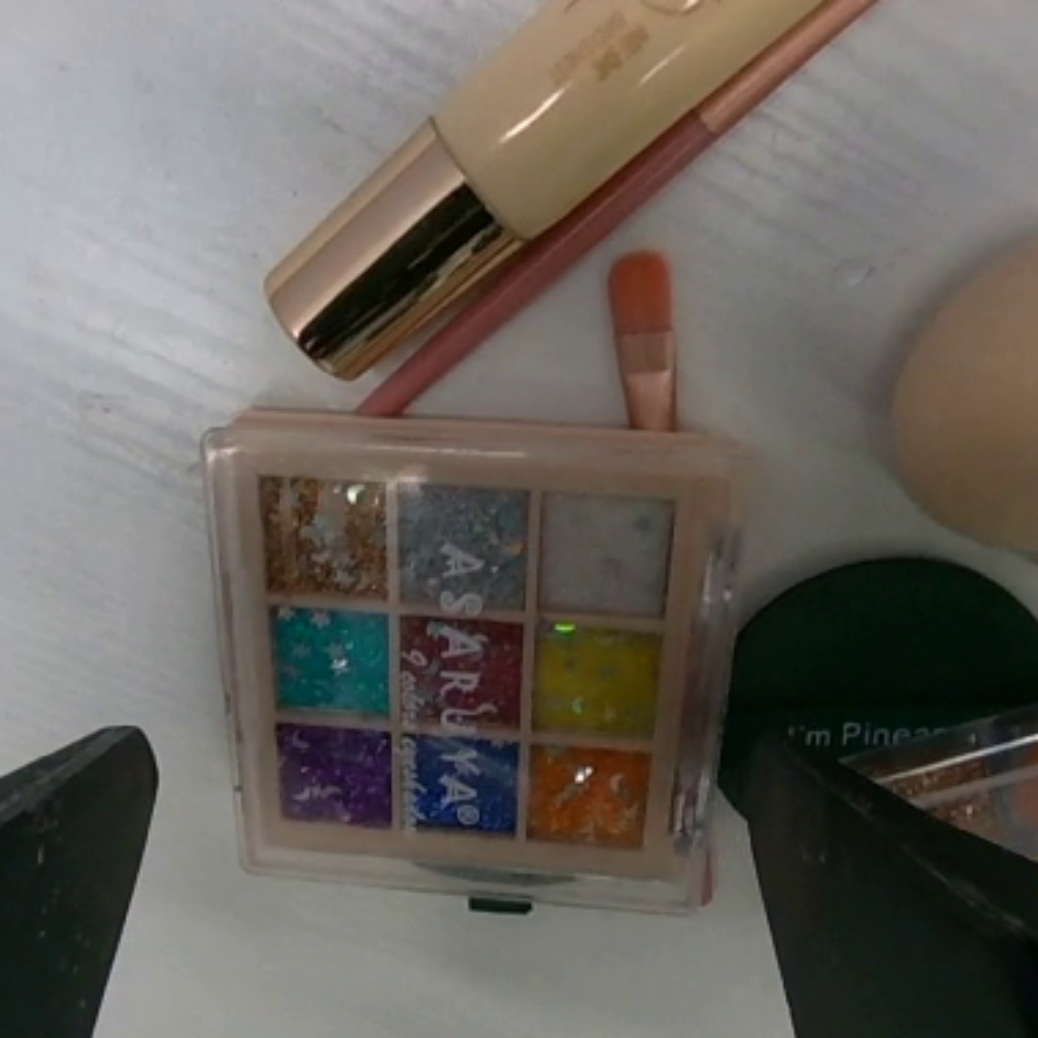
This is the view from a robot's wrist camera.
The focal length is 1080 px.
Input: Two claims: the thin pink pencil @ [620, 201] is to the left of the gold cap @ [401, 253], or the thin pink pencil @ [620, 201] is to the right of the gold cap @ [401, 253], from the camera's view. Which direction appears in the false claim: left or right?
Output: left
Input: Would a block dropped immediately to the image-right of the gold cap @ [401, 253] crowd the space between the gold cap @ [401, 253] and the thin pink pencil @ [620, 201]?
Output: yes
